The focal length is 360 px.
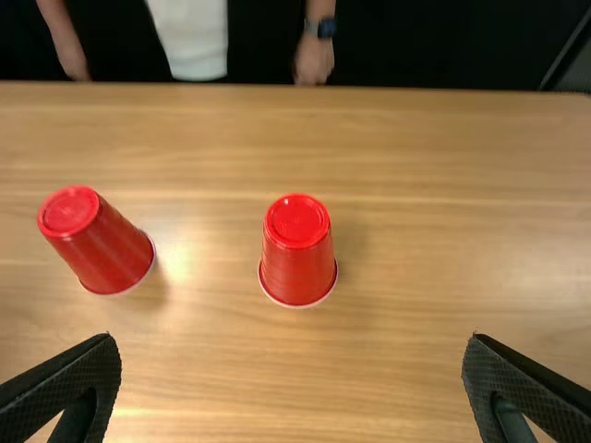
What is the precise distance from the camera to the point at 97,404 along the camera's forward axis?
0.279ft

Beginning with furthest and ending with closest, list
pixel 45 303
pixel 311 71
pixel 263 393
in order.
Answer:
pixel 311 71, pixel 45 303, pixel 263 393

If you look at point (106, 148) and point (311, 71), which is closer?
point (106, 148)

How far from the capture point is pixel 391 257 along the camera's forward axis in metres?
0.444

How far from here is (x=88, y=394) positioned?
0.082 meters

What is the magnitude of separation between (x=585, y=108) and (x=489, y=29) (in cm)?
38.1

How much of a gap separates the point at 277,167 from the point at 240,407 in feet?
1.034

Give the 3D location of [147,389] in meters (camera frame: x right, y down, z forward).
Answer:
(-0.147, 0.172, 0.368)

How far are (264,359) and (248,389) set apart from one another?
34 mm

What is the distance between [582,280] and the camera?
423 mm

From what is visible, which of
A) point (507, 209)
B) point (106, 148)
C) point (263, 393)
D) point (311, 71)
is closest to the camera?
point (263, 393)

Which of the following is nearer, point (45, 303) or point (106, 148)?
point (45, 303)

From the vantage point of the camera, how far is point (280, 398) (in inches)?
14.26

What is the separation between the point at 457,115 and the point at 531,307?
0.317 meters

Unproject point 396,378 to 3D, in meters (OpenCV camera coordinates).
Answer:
(0.111, 0.162, 0.370)

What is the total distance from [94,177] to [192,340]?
0.958 feet

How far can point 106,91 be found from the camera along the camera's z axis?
2.033 feet

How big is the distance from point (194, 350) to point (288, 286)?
12.5cm

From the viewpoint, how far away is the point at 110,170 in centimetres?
52.5

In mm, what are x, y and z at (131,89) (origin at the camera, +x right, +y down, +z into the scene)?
(-276, -235, 622)

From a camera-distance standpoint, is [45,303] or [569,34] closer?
[45,303]

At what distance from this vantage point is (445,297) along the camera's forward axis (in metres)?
0.415

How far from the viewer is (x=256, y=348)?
1.276 ft
